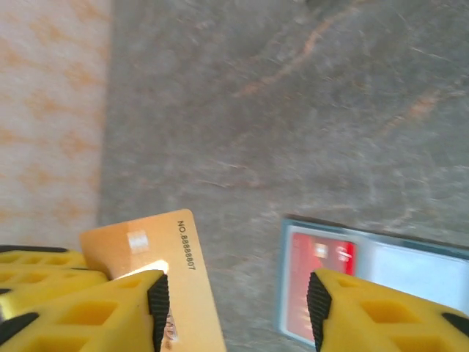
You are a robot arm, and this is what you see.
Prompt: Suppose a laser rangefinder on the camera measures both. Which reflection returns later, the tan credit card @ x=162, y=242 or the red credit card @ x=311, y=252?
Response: the red credit card

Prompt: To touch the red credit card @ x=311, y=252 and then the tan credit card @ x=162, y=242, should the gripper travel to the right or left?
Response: left

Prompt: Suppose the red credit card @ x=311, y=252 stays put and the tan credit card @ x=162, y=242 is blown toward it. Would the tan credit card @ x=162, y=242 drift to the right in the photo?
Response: yes

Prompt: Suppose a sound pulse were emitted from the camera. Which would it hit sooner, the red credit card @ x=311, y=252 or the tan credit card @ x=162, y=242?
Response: the tan credit card

